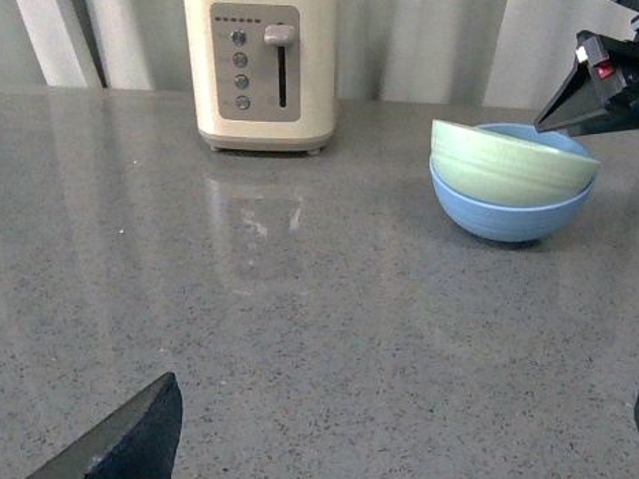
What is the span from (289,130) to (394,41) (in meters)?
0.291

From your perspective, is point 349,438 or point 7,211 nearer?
point 349,438

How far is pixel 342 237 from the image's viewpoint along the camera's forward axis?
46.4cm

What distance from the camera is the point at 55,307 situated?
375 mm

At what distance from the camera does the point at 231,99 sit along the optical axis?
570 mm

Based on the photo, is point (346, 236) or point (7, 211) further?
point (7, 211)

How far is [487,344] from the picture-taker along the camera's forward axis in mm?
338

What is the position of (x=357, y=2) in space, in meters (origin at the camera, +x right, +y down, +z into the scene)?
(0.053, -0.322, 0.763)

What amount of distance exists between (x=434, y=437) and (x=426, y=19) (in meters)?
0.642

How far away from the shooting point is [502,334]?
0.346 metres

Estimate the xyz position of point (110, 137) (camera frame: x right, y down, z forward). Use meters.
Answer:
(-0.254, -0.123, 0.689)

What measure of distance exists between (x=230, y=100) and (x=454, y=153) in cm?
25.4

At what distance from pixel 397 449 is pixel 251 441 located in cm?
7.4

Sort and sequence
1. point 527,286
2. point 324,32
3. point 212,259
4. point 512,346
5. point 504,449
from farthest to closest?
point 324,32, point 212,259, point 527,286, point 512,346, point 504,449

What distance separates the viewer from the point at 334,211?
20.01 inches

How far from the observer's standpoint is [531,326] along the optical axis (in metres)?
0.355

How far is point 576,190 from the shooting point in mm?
412

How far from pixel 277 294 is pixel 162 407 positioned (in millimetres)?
298

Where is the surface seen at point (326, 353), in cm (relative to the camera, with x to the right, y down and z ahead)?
(0.4, 7.0, 33.0)

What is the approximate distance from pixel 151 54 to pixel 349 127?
12.87 inches

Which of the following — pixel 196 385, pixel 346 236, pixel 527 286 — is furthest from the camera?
pixel 346 236

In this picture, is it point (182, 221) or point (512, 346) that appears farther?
point (182, 221)

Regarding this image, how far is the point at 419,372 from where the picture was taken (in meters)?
0.315
